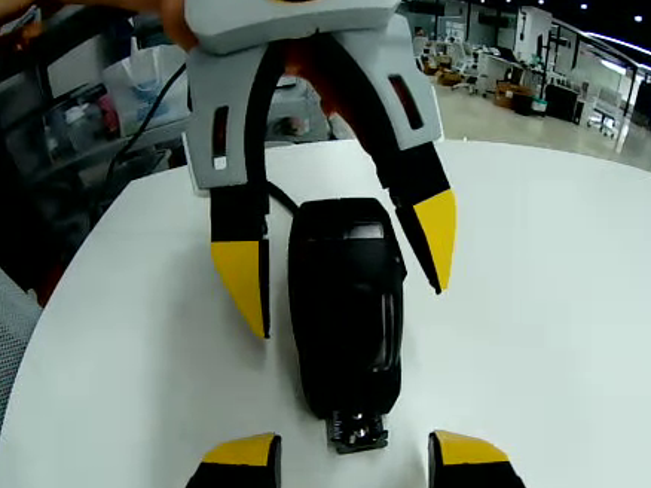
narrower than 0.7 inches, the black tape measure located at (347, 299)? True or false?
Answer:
False.
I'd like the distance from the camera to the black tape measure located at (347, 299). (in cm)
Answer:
11.3 centimeters.
